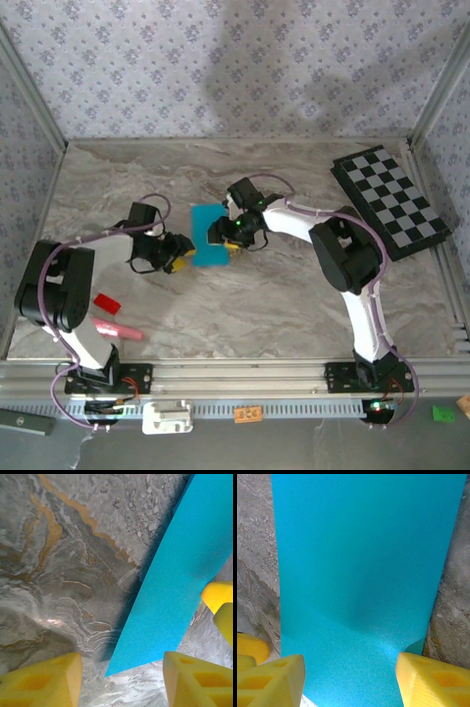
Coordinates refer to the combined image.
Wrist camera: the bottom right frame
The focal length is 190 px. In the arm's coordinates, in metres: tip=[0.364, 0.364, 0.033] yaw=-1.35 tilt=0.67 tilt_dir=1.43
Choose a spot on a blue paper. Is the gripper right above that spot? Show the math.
Blue paper: pixel (364, 571)
Going straight down, the gripper lands at: (365, 651)
Error right in the picture ≈ 0.002 m
Error up in the picture ≈ 0.045 m
Picture right, in the arm's axes = (cos(yaw), sin(yaw)) = (cos(-1.35), sin(-1.35)) = (0.219, -0.976)
Picture up, in the arm's axes = (-sin(yaw), cos(yaw)) = (0.976, 0.219)
Move = error right × picture right + error up × picture up = 0.002 × (0.219, -0.976) + 0.045 × (0.976, 0.219) = (0.044, 0.008) m
New position = tip + move = (0.364, 0.364) + (0.044, 0.008) = (0.408, 0.372) m
Distance to move = √(0.044² + 0.008²) = 0.045 m
Lined up (within 0.02 m)? 0.045 ≥ 0.02, so no
